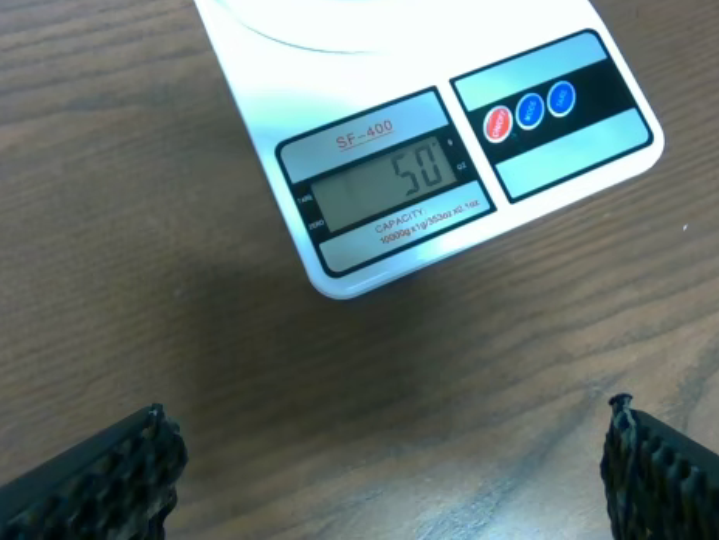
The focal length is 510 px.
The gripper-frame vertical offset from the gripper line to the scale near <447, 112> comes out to 4 centimeters up.
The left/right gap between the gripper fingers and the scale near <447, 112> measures 2 centimeters right.
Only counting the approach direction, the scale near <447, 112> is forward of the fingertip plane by 13 centimeters.
